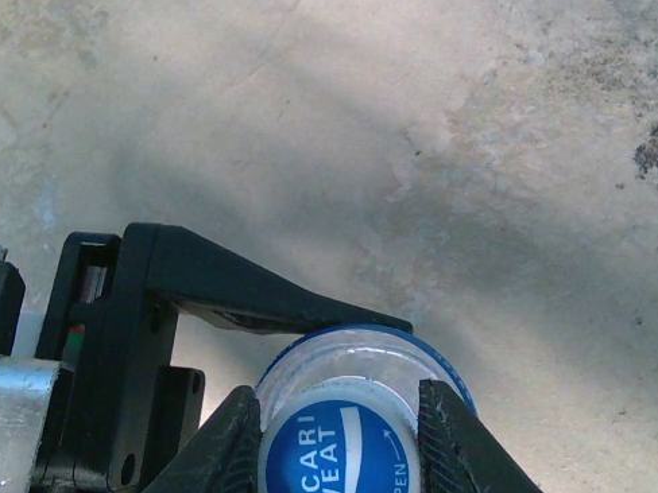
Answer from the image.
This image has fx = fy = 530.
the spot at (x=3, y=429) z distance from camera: 3.0 inches
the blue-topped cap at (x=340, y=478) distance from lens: 3.5 inches
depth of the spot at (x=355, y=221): 10.8 inches
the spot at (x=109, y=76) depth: 13.0 inches
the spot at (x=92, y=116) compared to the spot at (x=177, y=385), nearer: the spot at (x=177, y=385)
